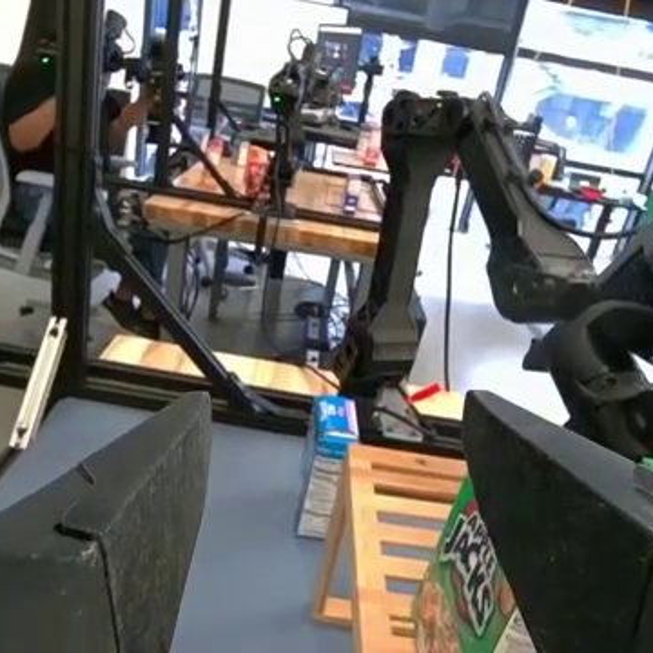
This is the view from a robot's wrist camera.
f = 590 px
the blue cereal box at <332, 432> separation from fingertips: 43.0 cm
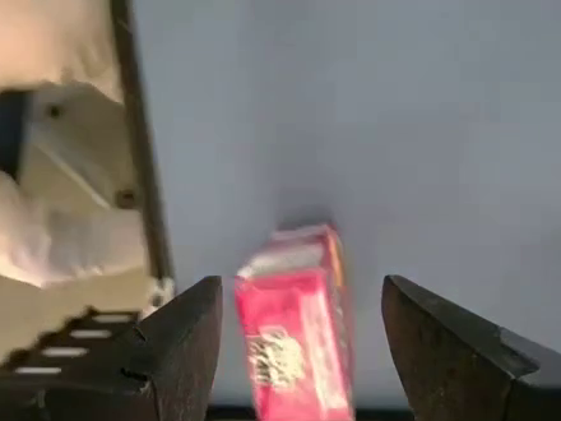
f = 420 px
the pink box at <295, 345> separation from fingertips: 7.2 cm
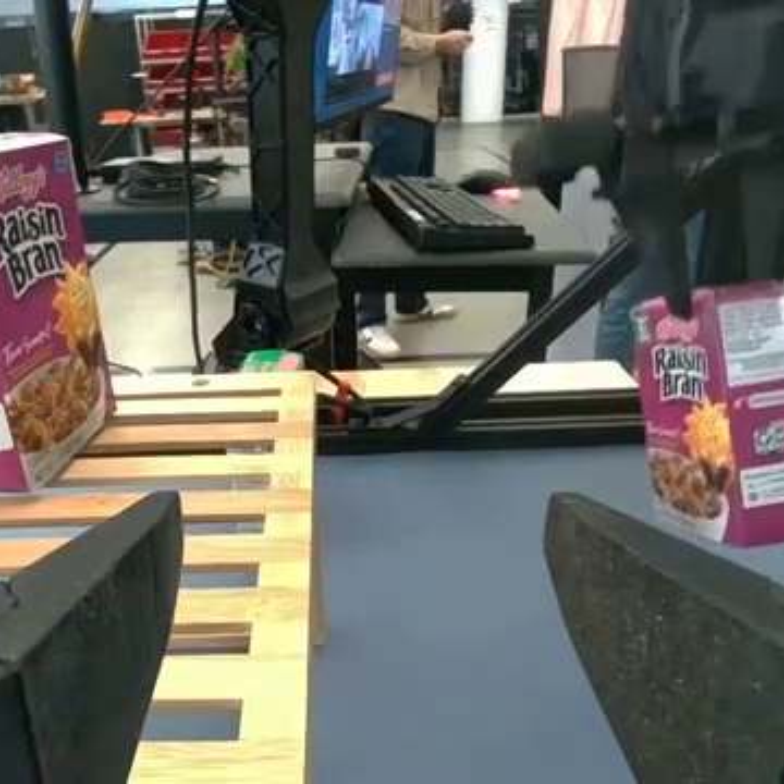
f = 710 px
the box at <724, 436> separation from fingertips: 27.9 cm
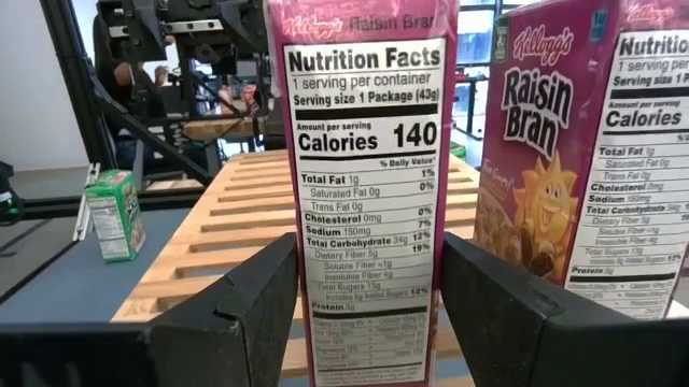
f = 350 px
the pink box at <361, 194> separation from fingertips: 2.8 cm
